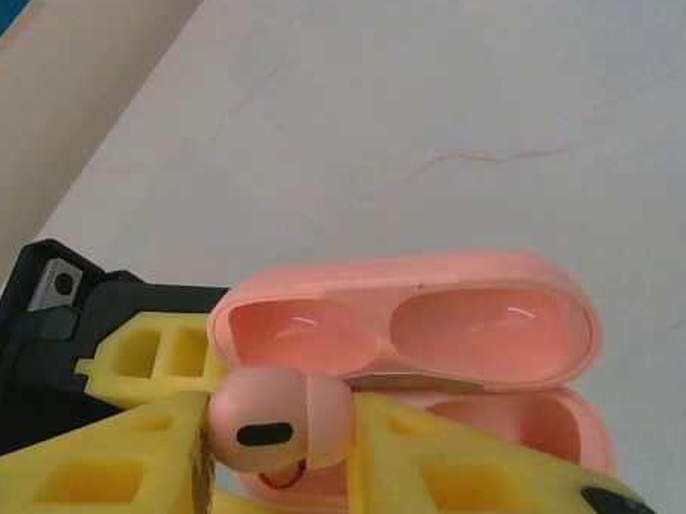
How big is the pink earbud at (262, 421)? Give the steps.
True size ~ 2.0 cm
Edge pixels: (207, 411), (351, 439)
Apparent size = sqrt((351 - 207)**2 + (439 - 411)**2) = 147 px
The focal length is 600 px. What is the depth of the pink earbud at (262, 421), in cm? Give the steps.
Distance = focal length * true size / apparent size = 600 * 2.0 / 147 = 8.2 cm
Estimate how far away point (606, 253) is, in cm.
27.2
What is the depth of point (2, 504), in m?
0.060
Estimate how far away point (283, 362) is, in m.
0.101
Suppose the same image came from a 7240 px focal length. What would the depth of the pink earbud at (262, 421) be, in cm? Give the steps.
Distance = focal length * true size / apparent size = 7240 * 2.0 / 147 = 98.5 cm
